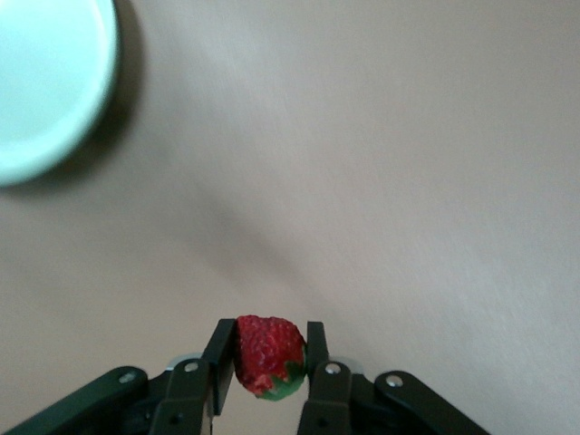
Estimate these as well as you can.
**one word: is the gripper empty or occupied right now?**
occupied

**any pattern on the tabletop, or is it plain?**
It's a plain greyish-beige surface with no printed pattern.

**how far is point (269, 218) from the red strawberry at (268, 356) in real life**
12.3cm

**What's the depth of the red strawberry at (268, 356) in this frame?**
13.9cm

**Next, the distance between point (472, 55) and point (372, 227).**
13.1cm

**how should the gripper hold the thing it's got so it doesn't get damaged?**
gently, with light pressure

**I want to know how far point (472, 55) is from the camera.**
22.9cm

